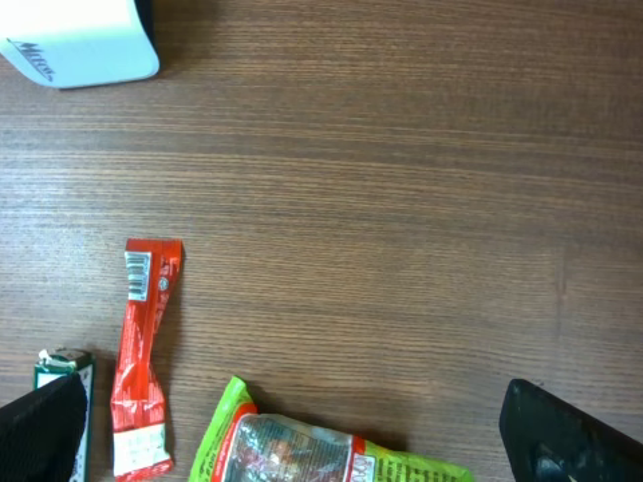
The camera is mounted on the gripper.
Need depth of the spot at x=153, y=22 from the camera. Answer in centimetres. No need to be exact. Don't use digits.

twenty-nine centimetres

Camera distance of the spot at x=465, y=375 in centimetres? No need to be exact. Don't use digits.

twenty-eight centimetres

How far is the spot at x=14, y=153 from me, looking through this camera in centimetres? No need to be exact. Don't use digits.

twenty-eight centimetres

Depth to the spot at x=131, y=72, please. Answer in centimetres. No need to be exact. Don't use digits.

twenty-seven centimetres

